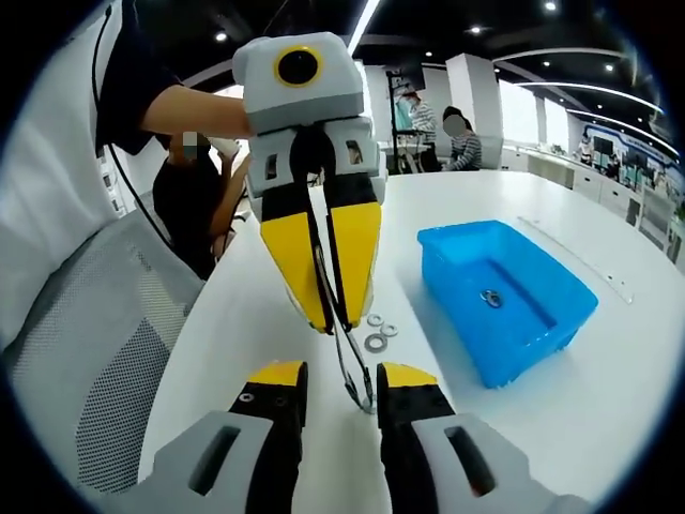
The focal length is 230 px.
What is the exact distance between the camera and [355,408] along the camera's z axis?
13.1 cm

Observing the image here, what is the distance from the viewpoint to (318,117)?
4.92 inches

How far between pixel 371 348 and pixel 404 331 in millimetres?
33

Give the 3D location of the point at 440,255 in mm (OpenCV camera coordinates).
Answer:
(84, -5, 185)

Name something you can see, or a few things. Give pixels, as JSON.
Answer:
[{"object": "tweezers", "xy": [340, 348]}]

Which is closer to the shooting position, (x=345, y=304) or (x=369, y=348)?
(x=345, y=304)

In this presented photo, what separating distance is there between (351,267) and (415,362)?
121 mm

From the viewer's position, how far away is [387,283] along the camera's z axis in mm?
246

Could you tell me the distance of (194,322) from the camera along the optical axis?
0.732 feet

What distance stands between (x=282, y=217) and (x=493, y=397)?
0.581 ft

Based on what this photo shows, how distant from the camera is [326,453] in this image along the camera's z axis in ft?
0.340

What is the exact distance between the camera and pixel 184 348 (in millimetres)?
187

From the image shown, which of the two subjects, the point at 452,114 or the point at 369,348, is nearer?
the point at 369,348

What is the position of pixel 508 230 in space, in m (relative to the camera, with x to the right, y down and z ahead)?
(0.194, -0.036, 0.213)

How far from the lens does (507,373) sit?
0.334ft

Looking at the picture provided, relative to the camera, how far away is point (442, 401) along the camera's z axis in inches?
2.72

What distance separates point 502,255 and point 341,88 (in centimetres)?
24.9

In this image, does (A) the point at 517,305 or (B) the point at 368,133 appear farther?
(A) the point at 517,305
